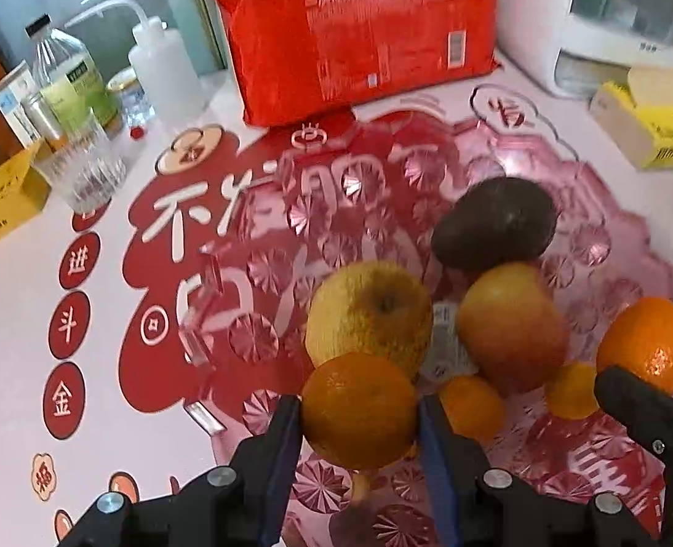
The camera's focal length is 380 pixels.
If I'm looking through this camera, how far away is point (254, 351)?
Point (254, 351) sits about 19.0 cm away.
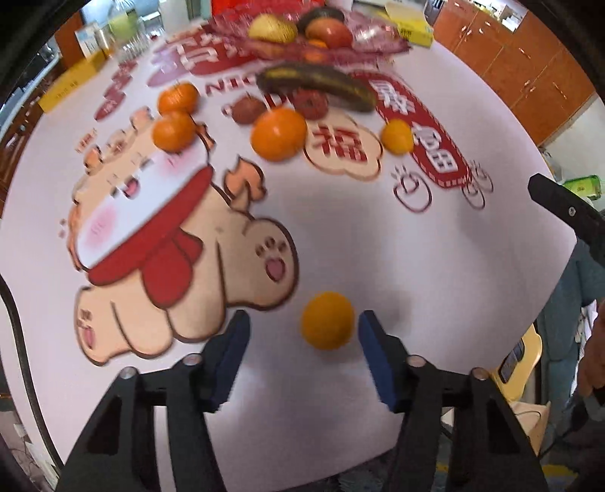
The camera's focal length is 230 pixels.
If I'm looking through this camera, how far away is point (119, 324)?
Point (119, 324) sits about 13.1 cm away.
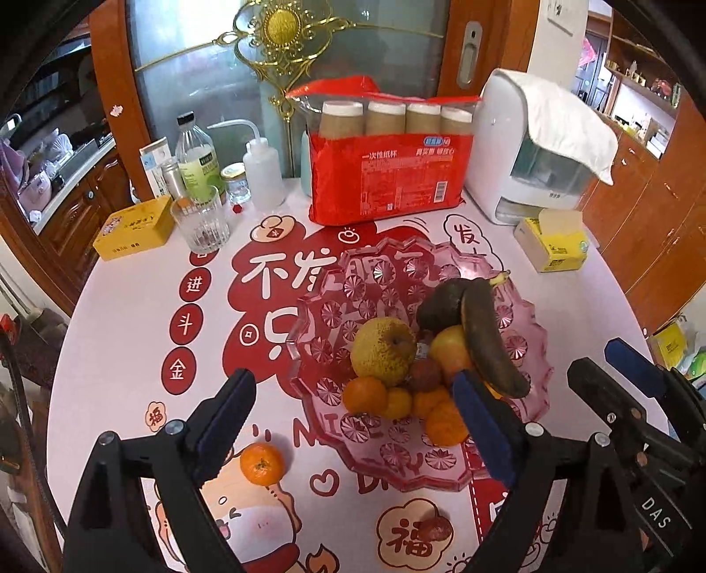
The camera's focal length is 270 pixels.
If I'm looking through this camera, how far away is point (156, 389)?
Point (156, 389) sits about 26.1 cm away.
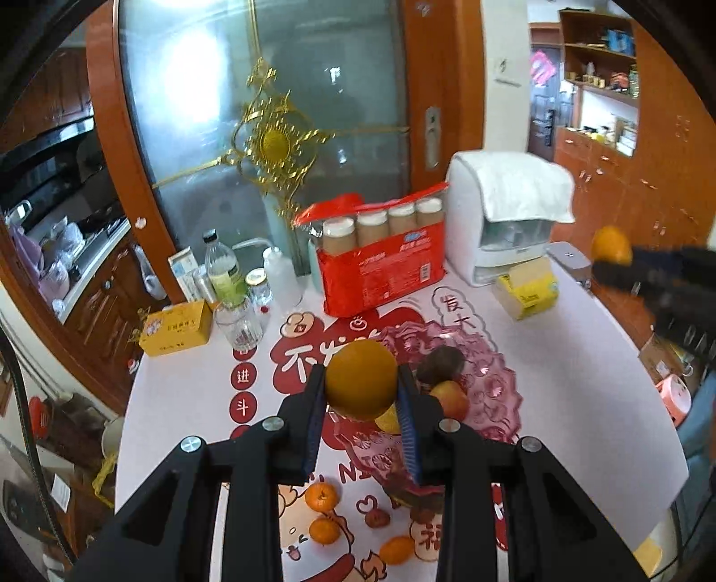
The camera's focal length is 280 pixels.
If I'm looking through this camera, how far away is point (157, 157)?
Point (157, 157) sits about 42.1 cm away.
